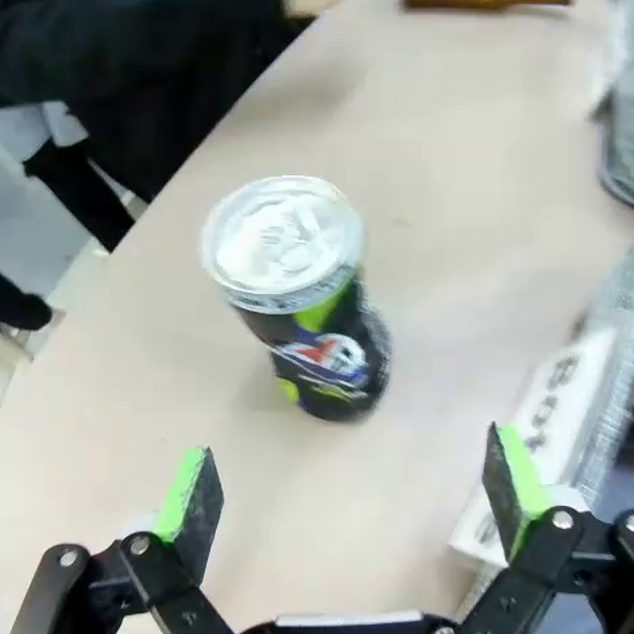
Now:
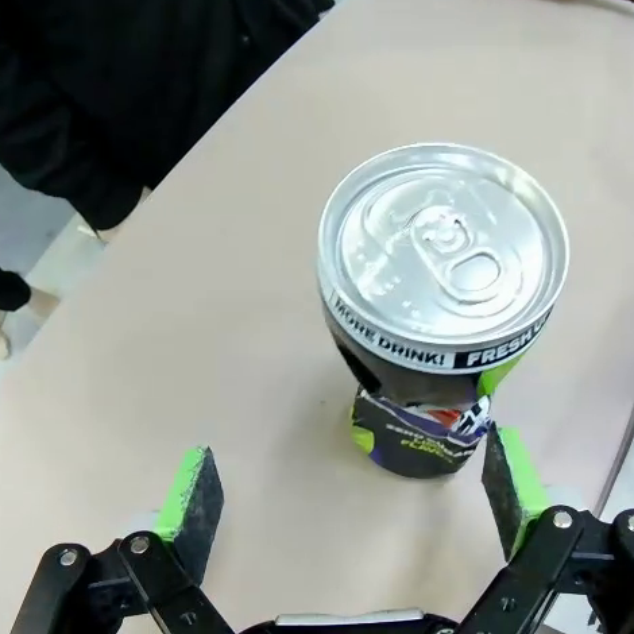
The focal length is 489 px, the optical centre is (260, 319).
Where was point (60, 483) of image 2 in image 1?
[67, 440]
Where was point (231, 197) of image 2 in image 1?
[199, 216]
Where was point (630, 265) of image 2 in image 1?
[532, 245]
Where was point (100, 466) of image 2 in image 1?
[98, 425]
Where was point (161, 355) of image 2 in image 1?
[144, 339]
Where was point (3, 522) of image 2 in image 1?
[23, 475]
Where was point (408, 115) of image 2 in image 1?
[343, 137]
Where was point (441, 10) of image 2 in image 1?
[384, 37]
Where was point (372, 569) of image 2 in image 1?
[299, 494]
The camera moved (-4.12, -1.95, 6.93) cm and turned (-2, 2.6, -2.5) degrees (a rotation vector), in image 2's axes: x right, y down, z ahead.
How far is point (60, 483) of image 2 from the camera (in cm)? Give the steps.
Match in image 1: (67, 440)
Lens distortion: too large to triangulate
Depth by eye ≈ 22.4 cm
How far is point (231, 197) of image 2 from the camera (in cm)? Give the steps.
Match in image 1: (199, 216)
Lens distortion: small
With the camera's turn undone = (199, 216) rotated by (2, -2.6, 2.5) degrees = (181, 194)
Disparity in x = 181 - 231 = -50 px
Pixels from centre = 181 - 260 = -79 px
Depth = (focal length · move right - pixels from centre · move ahead) / disparity = (489 · (-4.12) - (-79) · 6.93) / (-50) = (-2014.68 - (-547.47)) / (-50) = -1467.21 / (-50) = 29.3 cm
